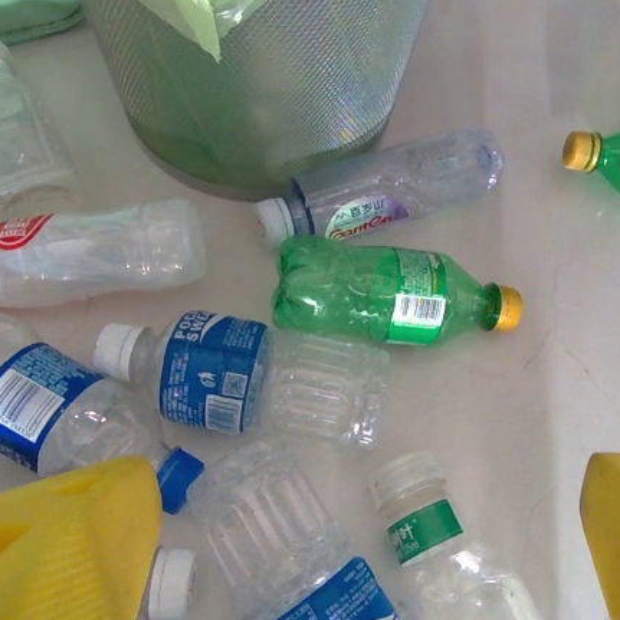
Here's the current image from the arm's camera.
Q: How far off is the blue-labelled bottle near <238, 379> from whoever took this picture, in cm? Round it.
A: It's roughly 29 cm from the lens.
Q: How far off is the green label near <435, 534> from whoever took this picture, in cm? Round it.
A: It's roughly 28 cm from the lens.
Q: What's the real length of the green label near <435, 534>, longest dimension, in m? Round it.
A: I make the green label near <435, 534> about 0.03 m.
